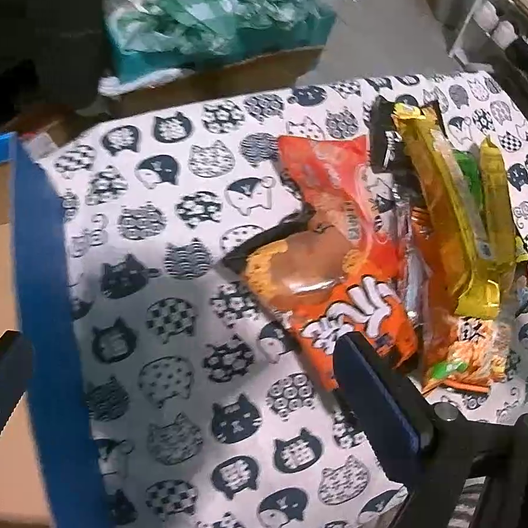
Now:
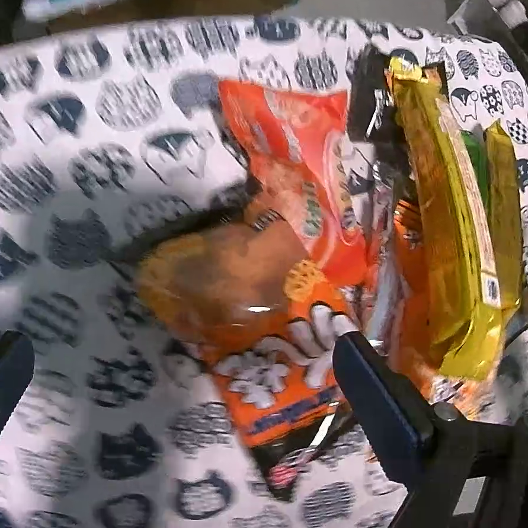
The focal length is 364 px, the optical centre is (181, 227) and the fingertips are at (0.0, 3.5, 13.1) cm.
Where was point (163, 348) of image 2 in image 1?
[257, 333]
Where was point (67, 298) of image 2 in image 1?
[183, 301]
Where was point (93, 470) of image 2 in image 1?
[208, 437]
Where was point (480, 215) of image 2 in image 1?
[470, 203]
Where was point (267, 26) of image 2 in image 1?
[301, 93]
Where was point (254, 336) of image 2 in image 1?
[326, 304]
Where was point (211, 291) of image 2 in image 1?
[294, 274]
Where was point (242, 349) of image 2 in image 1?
[319, 316]
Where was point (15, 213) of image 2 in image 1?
[136, 241]
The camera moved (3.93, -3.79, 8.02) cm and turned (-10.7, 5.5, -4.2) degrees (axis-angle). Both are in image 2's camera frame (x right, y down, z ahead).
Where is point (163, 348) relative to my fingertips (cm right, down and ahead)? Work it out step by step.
Same point in image 1: (257, 333)
Lens distortion: small
Corrected for the turn = (257, 333) rotated by (10.7, -5.5, 4.2) degrees = (214, 265)
Shift in y = 265 - 348 = -83 px
Pixels from centre = 265 - 227 = 38 px
Depth = (focal length · move down - pixels from centre · move ahead) / shift = (364 · (-3.79) - 38 · 8.02) / (-83) = (-1379.56 - 304.76) / (-83) = -1684.32 / (-83) = 20.3 cm
Right of the camera ≈ -1.0 cm
Down from the camera ≈ 6.9 cm
Offset = (right, down, depth) - fingertips = (-1.0, 6.9, 20.3) - (0.0, 3.5, 13.1) = (-1.0, 3.4, 7.2) cm
Would the fingertips close on that exact spot? no
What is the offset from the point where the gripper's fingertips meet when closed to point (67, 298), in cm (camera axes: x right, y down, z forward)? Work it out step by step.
Same point in image 1: (183, 301)
Lens distortion: too large to triangulate
Estimated depth ≈ 20.3 cm
Right of the camera ≈ -6.6 cm
Down from the camera ≈ 4.1 cm
Offset = (right, down, depth) - fingertips = (-6.6, 4.1, 20.3) - (0.0, 3.5, 13.1) = (-6.6, 0.6, 7.2) cm
Would the fingertips close on that exact spot? no
